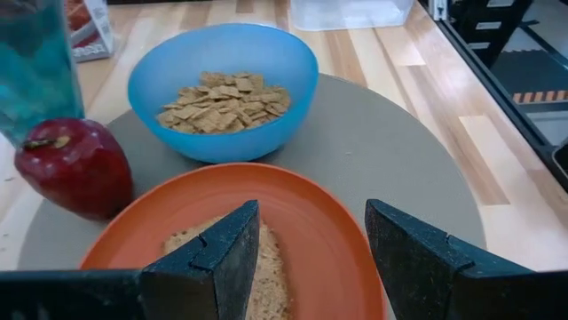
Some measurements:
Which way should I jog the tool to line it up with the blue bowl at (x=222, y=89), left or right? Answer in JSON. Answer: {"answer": "left"}
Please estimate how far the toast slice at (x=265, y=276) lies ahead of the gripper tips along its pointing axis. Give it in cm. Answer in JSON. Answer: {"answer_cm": 5.9}
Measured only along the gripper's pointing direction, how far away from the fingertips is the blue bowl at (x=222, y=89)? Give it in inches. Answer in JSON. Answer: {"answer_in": 8.2}
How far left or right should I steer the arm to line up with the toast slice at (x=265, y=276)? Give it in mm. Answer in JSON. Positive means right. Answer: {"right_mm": -25}
